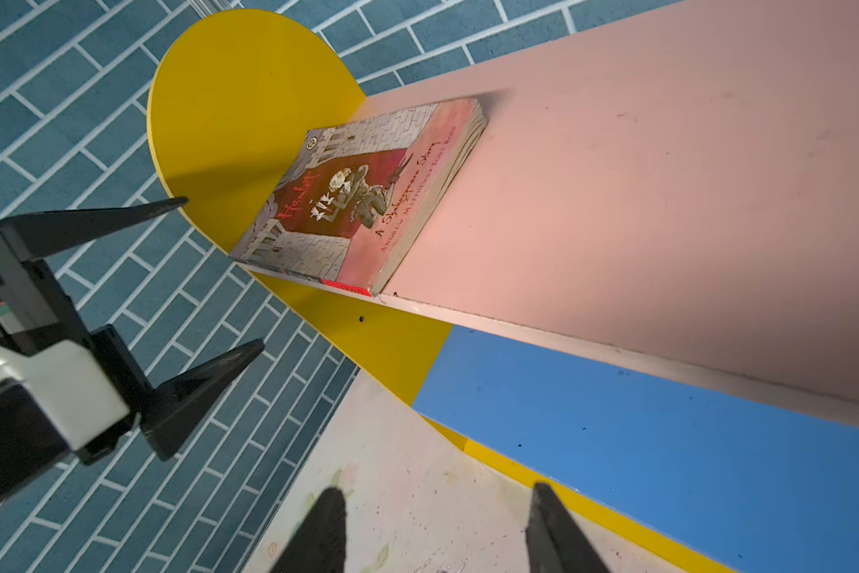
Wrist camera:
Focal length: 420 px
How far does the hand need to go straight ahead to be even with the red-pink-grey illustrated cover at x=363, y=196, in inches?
About 7.8in.
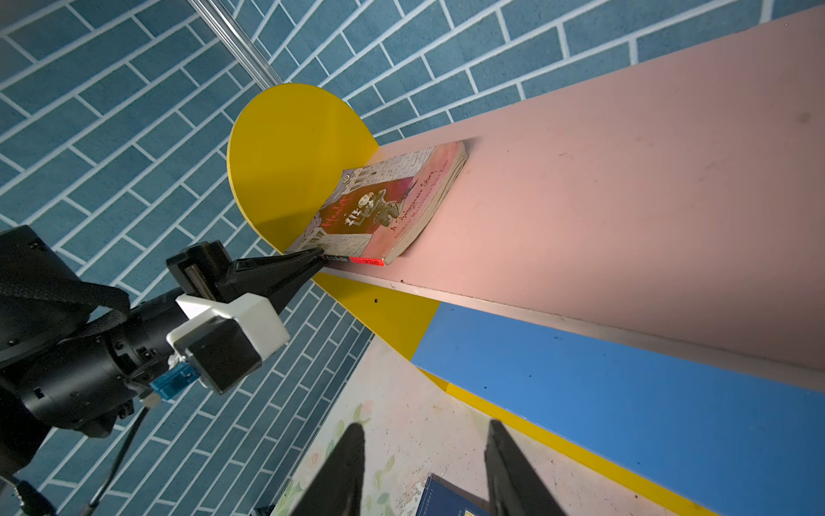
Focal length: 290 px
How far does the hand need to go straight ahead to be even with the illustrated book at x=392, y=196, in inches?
About 8.2in.
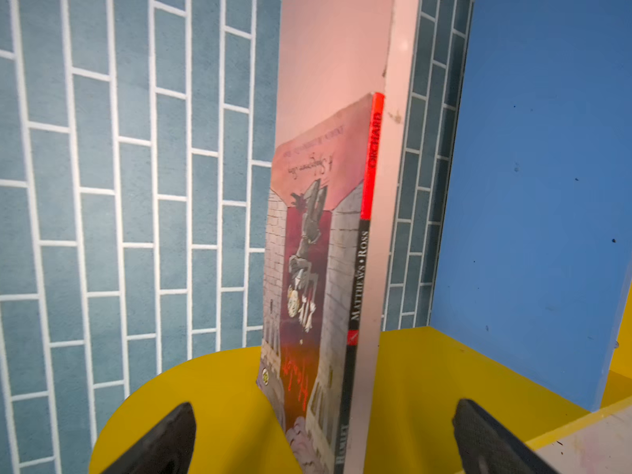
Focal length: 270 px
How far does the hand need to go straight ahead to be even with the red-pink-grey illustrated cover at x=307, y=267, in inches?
About 2.8in.
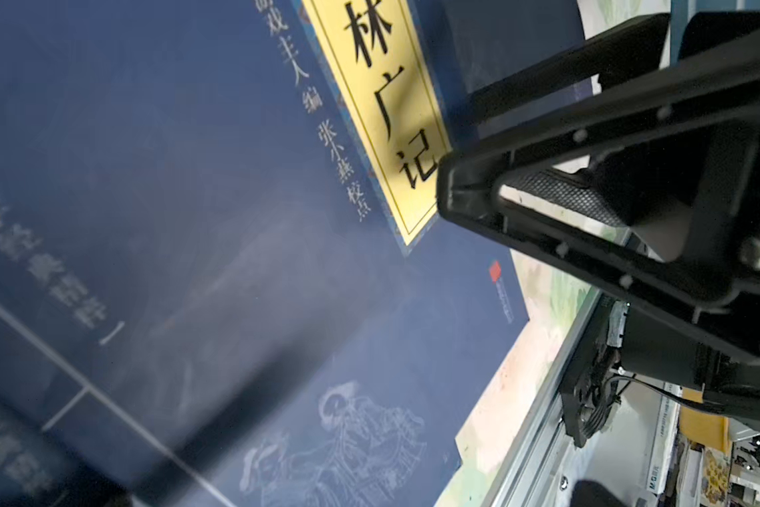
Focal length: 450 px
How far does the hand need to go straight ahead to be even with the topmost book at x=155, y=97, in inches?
About 1.0in.
